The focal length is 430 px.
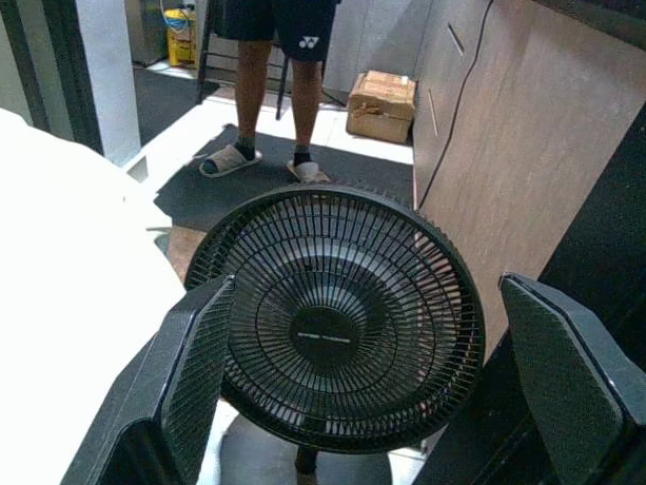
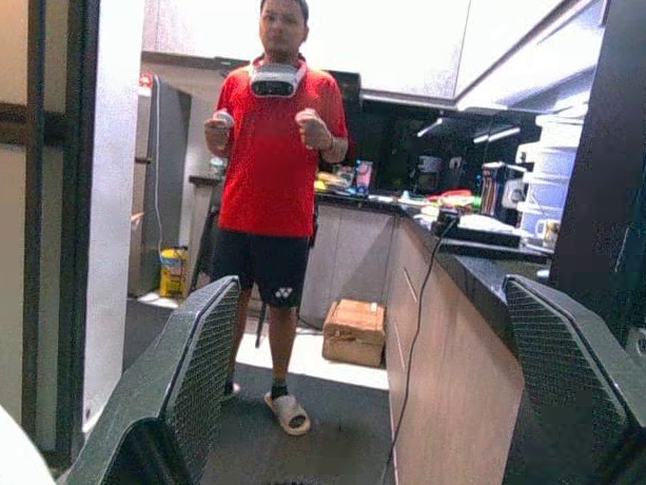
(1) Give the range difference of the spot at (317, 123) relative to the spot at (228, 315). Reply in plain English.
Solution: The spot at (317, 123) sits 119.2 centimeters further back.
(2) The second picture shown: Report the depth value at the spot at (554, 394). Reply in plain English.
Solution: 8.9 centimeters or so.
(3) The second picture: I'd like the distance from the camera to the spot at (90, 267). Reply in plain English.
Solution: About 125.8 centimeters.
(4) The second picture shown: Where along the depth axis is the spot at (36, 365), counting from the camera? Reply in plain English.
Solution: The depth is 112.3 centimeters.
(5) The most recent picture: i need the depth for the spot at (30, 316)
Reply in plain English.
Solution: Approximately 108.1 centimeters.
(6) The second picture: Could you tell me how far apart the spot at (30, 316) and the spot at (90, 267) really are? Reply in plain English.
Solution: My estimate is 21.6 centimeters.
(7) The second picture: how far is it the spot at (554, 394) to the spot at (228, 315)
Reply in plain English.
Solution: About 7.3 centimeters apart.
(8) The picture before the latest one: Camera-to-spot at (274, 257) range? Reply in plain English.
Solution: About 47.3 centimeters from the camera.
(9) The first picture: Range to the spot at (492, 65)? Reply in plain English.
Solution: Close to 90.9 centimeters.
